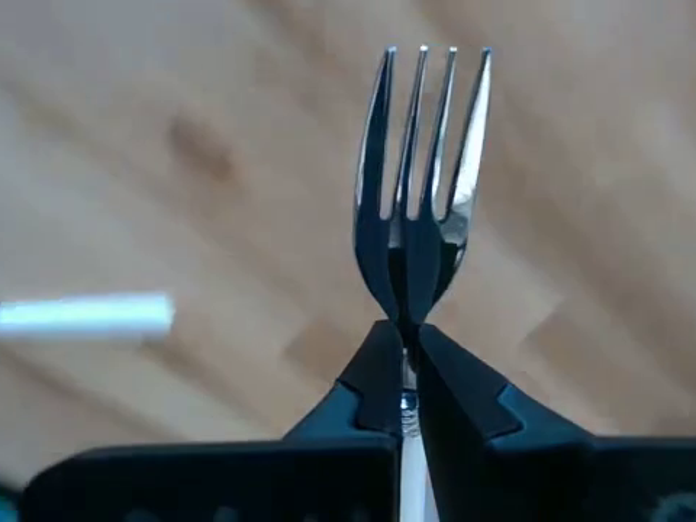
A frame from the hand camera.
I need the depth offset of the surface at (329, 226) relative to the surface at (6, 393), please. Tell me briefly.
Around -3.8 centimeters, I think.
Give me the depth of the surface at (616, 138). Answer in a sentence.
It's 22.1 centimeters away.
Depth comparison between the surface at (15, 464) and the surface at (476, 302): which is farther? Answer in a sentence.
The surface at (15, 464) is further away.
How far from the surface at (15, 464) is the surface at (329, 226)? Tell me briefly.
About 25.0 centimeters apart.
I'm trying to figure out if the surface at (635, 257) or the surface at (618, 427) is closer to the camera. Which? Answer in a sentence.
That would be the surface at (635, 257).
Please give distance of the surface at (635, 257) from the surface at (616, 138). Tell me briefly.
Approximately 7.0 centimeters.
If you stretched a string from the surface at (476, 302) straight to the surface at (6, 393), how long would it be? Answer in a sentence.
They're about 27.0 centimeters apart.
